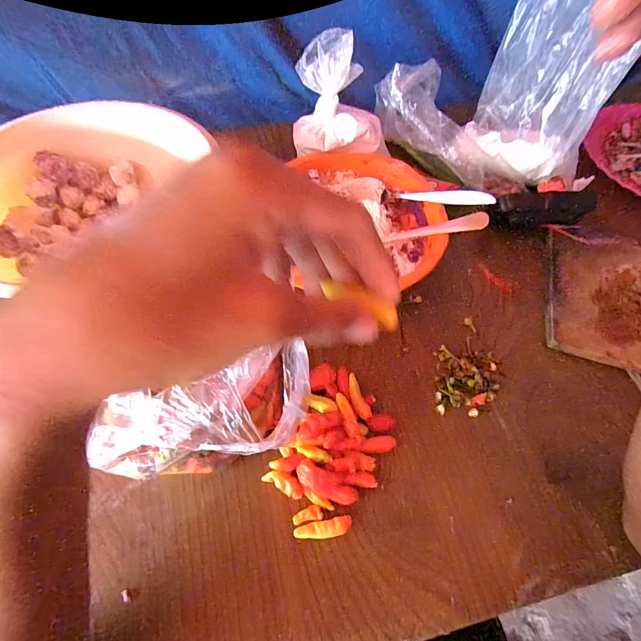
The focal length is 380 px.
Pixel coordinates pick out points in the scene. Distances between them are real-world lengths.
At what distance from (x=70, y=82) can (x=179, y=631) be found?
71.1 cm

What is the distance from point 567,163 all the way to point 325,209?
1.442 ft

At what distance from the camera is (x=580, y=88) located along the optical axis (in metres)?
0.374

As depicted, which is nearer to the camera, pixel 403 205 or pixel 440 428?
pixel 440 428

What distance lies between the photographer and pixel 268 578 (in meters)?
0.277

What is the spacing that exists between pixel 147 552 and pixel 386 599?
0.590ft

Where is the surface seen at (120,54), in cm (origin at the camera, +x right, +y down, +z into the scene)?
(-29.5, -39.1, 55.4)

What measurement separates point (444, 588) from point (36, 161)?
0.545 metres

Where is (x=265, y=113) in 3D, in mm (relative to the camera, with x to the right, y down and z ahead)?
(-99, -369, 673)

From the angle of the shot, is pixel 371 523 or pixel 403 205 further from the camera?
pixel 403 205

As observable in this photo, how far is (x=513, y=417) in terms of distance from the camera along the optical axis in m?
0.345

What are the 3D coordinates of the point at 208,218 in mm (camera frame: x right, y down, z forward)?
(-31, -28, 104)

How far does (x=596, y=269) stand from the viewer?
1.370 feet

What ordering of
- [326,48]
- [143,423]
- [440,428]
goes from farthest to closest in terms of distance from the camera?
[326,48] > [440,428] > [143,423]

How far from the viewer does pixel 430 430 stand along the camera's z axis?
333mm

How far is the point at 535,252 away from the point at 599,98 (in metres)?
0.154

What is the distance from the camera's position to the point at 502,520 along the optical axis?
11.89 inches

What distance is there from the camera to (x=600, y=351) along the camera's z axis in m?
0.362

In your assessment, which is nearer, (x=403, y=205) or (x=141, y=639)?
(x=141, y=639)

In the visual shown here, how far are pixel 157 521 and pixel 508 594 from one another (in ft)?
0.885

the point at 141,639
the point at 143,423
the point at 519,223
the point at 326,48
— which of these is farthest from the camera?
the point at 519,223

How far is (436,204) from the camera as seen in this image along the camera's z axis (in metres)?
0.408

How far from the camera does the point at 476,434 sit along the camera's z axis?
334 mm
